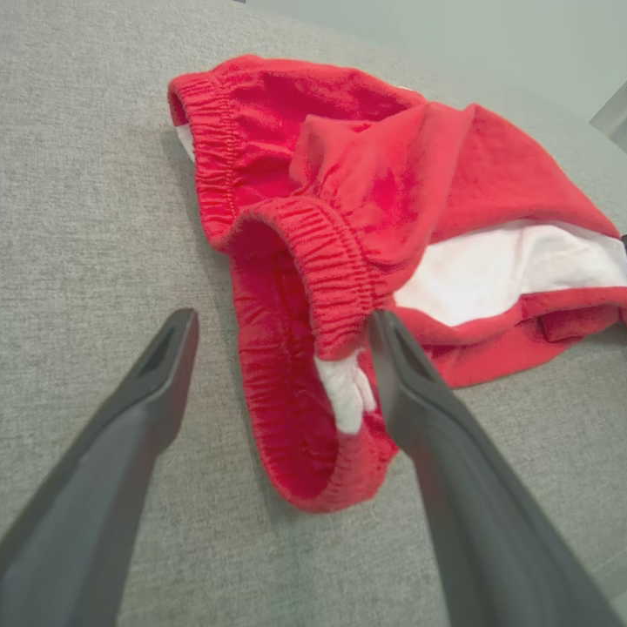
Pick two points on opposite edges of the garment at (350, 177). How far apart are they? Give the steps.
True size ≈ 15.3 cm
Opposite edges: (285, 60), (465, 385)
Apparent size = √((465 − 285)² + (385 − 60)²) = 372 px
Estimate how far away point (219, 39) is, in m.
0.27
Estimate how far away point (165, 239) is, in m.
0.16
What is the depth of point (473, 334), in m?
0.16
